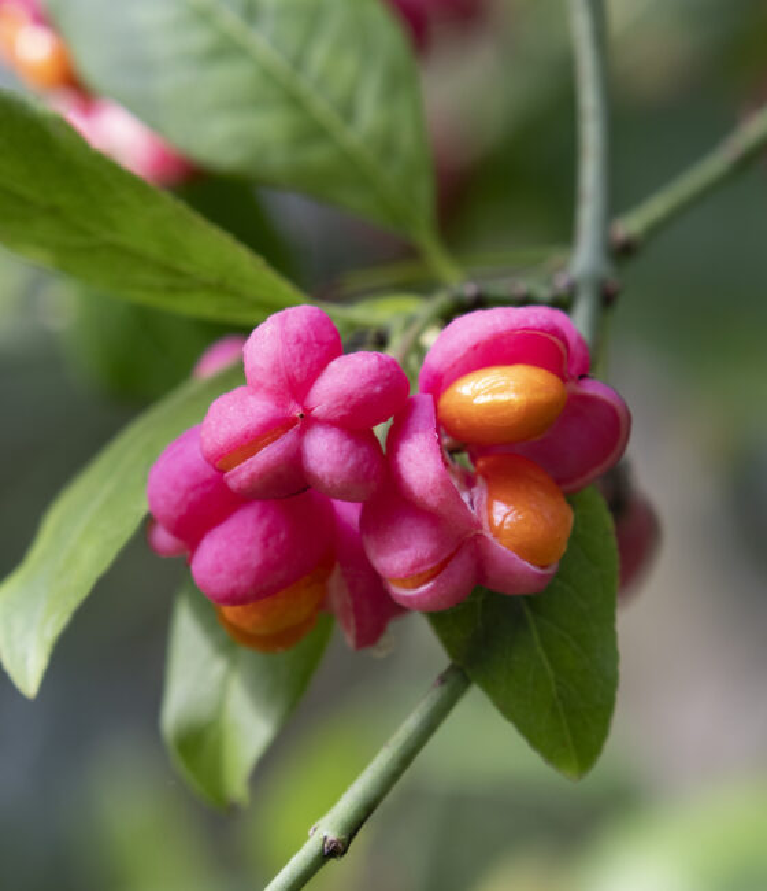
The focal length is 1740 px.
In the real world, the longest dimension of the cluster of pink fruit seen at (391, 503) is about 3 cm.
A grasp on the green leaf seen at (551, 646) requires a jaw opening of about 1 cm.
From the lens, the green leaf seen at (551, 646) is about 10 cm away.
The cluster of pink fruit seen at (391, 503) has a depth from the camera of 10 cm.
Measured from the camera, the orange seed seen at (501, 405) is 9 cm away.
